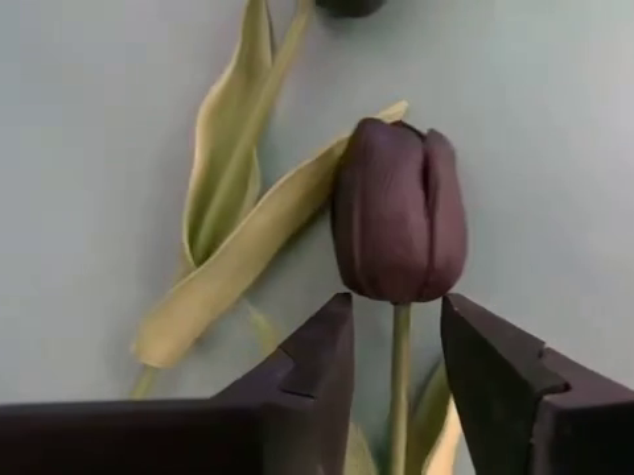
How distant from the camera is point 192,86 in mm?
133

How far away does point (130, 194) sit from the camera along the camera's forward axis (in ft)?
0.456

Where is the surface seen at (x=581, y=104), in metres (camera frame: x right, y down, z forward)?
(0.074, -0.037, 0.112)

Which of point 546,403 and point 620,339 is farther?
point 620,339

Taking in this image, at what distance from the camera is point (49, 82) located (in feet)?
0.468

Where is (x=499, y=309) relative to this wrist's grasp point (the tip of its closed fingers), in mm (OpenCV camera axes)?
(29, 2, 11)

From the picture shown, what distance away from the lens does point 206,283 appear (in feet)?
0.396

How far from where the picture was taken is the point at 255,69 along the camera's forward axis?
0.128m

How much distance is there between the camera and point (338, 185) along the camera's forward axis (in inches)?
4.24

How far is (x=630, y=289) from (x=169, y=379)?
14.0 centimetres

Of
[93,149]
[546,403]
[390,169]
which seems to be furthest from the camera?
[93,149]

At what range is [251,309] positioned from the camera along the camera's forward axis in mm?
133

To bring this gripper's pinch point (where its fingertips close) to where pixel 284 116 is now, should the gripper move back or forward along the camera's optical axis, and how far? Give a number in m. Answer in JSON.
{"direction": "forward", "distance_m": 0.021}

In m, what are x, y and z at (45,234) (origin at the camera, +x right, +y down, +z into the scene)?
(-0.085, -0.001, 0.145)

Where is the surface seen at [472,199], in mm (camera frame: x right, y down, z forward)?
(45, -11, 119)

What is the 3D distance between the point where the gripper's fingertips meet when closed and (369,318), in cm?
2.1

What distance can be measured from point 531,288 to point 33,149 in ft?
0.519

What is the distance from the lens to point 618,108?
110 mm

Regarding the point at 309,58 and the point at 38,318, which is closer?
the point at 309,58

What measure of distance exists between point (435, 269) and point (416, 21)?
7.4 centimetres

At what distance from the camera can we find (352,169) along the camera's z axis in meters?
0.102

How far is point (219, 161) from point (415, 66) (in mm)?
63

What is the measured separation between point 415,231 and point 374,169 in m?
0.017

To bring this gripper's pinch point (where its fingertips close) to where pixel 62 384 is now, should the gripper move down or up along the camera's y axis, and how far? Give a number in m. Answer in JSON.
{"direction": "down", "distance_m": 0.029}

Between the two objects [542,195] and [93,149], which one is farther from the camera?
[93,149]

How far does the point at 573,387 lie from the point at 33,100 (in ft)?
0.541

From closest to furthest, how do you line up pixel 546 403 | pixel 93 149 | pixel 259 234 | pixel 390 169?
pixel 546 403
pixel 390 169
pixel 259 234
pixel 93 149
